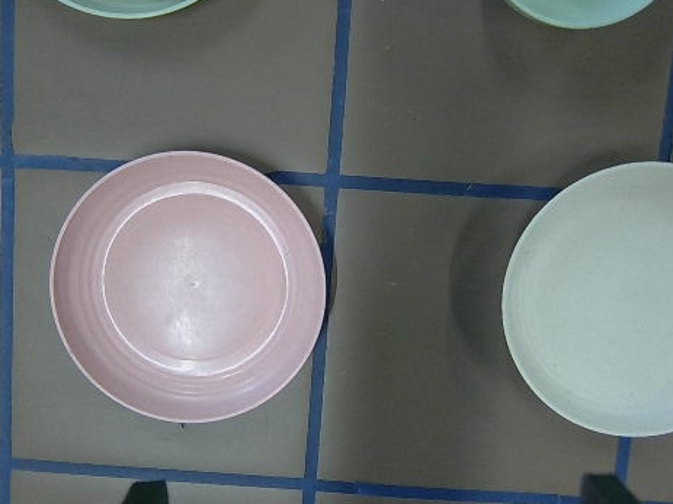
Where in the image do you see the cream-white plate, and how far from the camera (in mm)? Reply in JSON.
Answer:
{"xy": [643, 299], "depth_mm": 511}

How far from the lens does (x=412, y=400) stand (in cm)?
52.7

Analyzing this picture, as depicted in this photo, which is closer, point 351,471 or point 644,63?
point 644,63

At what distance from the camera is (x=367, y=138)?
50.1 cm

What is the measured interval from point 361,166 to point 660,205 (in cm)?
21.9

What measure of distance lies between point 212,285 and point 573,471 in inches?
12.51

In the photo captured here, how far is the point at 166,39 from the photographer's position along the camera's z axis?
1.605 ft

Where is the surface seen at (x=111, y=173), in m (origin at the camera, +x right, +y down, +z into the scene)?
(-0.161, -0.056, 0.478)

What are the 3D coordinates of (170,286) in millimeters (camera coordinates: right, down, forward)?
(-126, 27, 511)

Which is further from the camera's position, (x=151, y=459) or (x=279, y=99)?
(x=151, y=459)

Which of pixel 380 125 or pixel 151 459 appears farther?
pixel 151 459

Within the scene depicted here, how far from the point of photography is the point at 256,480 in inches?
21.08

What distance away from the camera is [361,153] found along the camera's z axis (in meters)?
0.50

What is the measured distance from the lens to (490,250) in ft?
1.68

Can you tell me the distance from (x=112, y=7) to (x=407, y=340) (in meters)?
0.33

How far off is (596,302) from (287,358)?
236 millimetres

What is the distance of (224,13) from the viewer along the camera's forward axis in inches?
19.18

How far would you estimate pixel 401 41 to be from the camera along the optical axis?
19.36 inches

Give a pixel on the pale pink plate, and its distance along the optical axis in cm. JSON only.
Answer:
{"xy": [194, 286], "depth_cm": 51.1}
